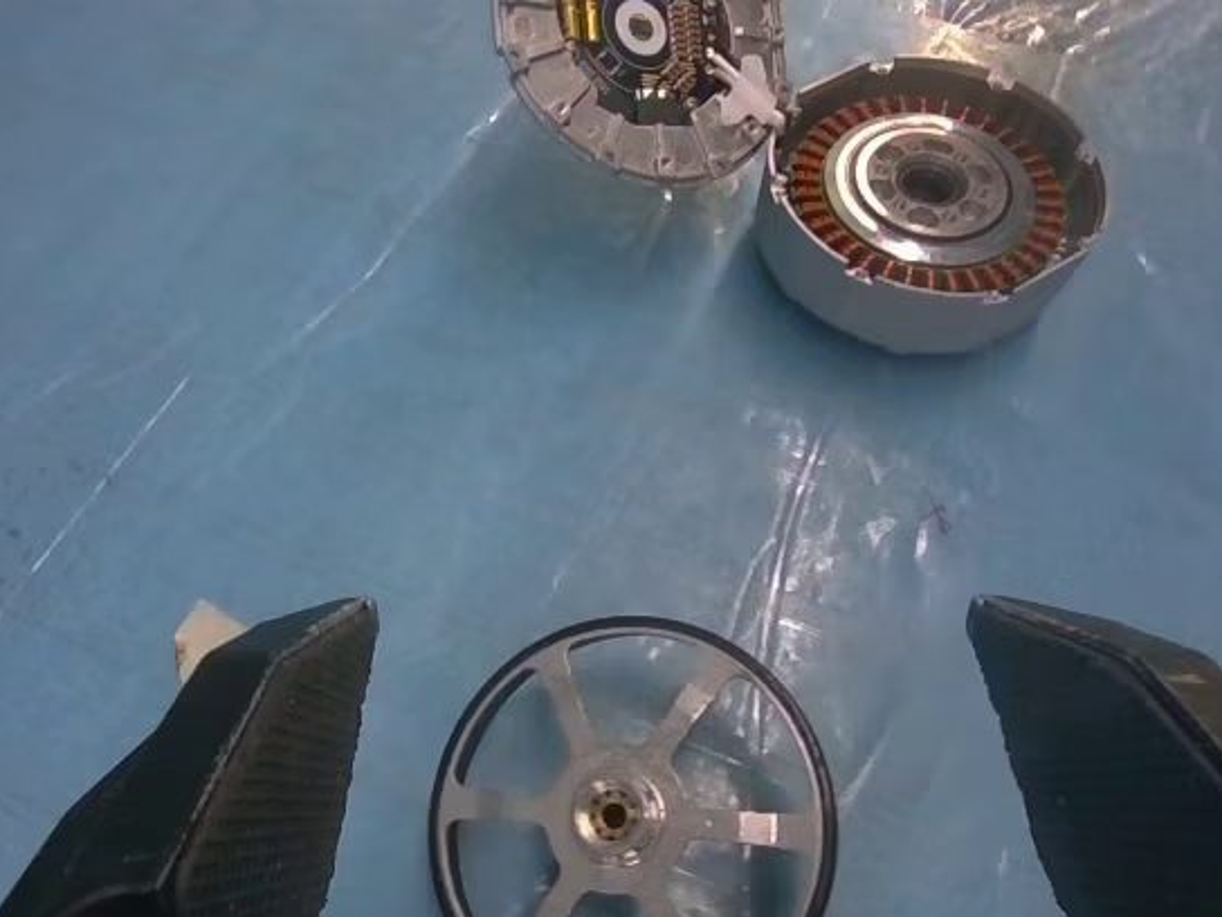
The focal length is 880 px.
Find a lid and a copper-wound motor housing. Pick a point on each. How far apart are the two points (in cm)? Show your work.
Lid: at (663, 88), depth ≈ 23.8 cm
Copper-wound motor housing: at (933, 192), depth ≈ 24.4 cm
Offset across the image ≈ 8.1 cm
Depth offset = 24.4 - 23.8 = 0.6 cm
Total distance = √(offset across the image² + depth offset²) = √(8.1² + 0.6²) = 8.1 cm
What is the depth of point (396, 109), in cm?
29.9
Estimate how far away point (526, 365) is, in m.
0.252
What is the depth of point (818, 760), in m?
0.167
